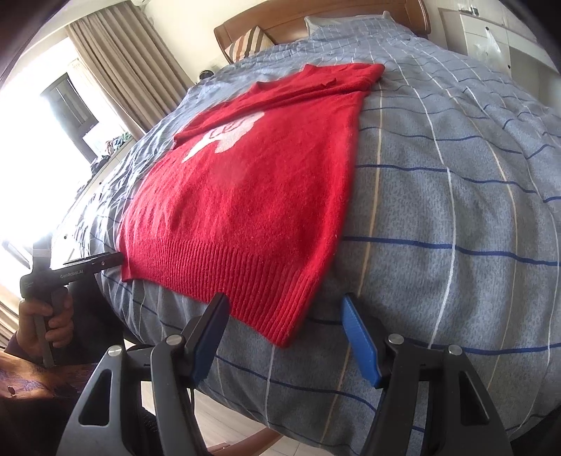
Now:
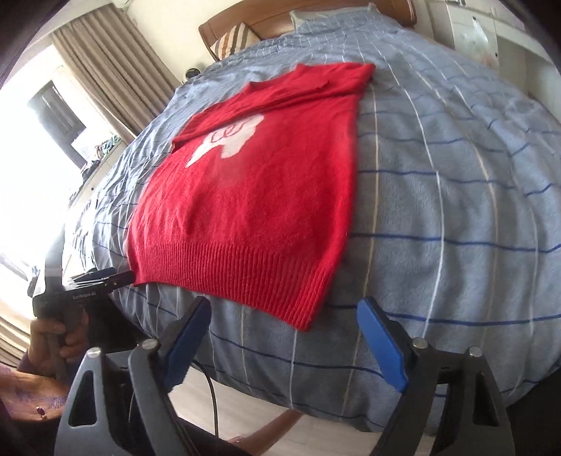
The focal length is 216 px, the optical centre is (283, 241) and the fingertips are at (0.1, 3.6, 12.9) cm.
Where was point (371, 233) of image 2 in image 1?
[368, 237]
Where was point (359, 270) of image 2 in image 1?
[350, 281]
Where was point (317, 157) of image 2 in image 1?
[311, 149]
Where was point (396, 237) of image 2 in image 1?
[397, 243]
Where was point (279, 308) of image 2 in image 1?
[256, 317]
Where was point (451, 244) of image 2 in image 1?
[463, 254]
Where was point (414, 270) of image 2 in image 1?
[417, 284]
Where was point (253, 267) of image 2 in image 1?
[231, 270]
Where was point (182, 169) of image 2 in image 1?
[178, 165]
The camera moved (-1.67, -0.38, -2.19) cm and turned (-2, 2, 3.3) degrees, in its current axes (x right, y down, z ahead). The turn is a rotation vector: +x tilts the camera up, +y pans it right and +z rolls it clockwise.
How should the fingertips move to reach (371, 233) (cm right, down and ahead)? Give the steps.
Same point in image 1: (368, 237)
Lens distortion: too large to triangulate
Depth ~ 13.8 cm
Right of the camera ~ 6.0 cm
Down from the camera ~ -0.5 cm
Offset = (right, down, depth) - fingertips = (6.0, -0.5, 13.8) - (0.1, 3.6, 12.9) = (5.9, -4.1, 0.9) cm
Between the fingers? no
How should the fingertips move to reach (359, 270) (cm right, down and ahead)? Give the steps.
Same point in image 1: (350, 281)
Lens distortion: small
With the camera's turn undone = (350, 281) rotated by (2, -2, -3.3) degrees = (343, 269)
Disparity in x = 343 - 359 = -16 px
Pixels from centre = 343 - 283 = 60 px
Depth = (focal length * move right - pixels from centre * move ahead) / disparity = (216 * (-1.67) - 60 * (-2.19)) / (-16) = (-360.72 - (-131.4)) / (-16) = -229.32 / (-16) = 14.3 cm
Right of the camera ~ 5.3 cm
Down from the camera ~ 2.1 cm
Offset = (right, down, depth) - fingertips = (5.3, 2.1, 14.3) - (0.1, 3.6, 12.9) = (5.2, -1.5, 1.4) cm
Between the fingers? no
